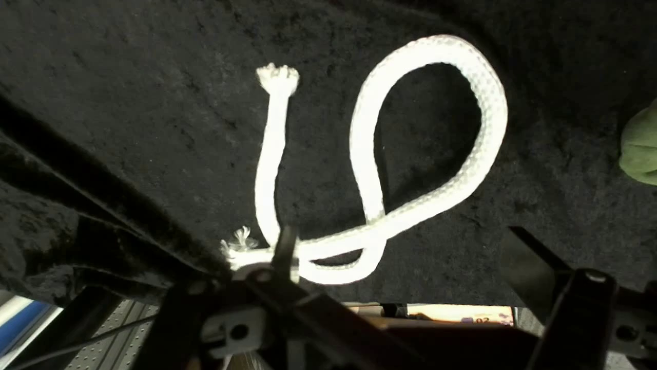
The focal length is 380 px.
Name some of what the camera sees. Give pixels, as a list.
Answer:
- rope (375,226)

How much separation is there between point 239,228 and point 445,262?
0.16 metres

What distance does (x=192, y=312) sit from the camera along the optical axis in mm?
97

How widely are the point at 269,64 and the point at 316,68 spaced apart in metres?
0.03

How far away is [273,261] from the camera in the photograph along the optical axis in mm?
128

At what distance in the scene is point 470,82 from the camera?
21.1 cm

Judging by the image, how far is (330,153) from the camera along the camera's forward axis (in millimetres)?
254

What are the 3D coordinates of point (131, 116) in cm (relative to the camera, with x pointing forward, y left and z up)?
(26.6, 14.1, 5.0)

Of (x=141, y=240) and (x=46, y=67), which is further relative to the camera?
(x=141, y=240)

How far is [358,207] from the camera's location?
0.891 ft

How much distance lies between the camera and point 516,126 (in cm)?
22.4

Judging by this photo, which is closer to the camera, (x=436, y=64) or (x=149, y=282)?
(x=436, y=64)

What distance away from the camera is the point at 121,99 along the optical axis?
260 mm

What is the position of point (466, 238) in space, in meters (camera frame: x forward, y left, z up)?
(0.269, -0.097, -0.037)

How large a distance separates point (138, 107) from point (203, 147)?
0.05m

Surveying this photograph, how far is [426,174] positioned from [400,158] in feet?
0.07

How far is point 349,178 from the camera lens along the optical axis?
26.1 centimetres

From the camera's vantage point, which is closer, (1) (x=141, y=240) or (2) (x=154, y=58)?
(2) (x=154, y=58)
